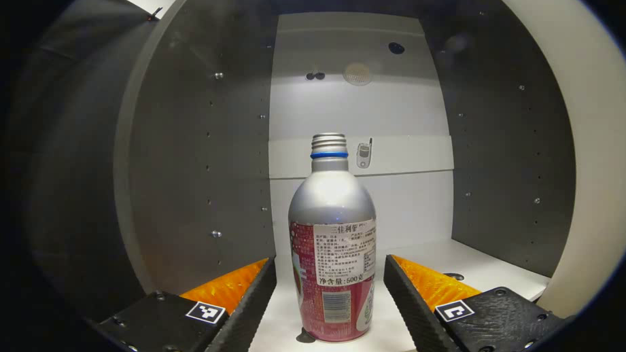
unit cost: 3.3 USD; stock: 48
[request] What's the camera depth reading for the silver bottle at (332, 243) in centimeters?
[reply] 12.3
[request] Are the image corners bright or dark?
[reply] Mostly dark
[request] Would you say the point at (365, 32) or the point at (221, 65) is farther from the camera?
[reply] point at (365, 32)
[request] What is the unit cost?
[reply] 3.3 USD
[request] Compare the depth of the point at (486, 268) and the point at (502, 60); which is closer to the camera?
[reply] point at (502, 60)
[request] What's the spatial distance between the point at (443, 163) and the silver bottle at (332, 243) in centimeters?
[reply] 31.4
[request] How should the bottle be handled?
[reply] Keep it upright, grip its body gently
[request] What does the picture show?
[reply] A silver and red bottle with a white printed label stands on a white surface between two gripper fingers, with dark panels on either side.
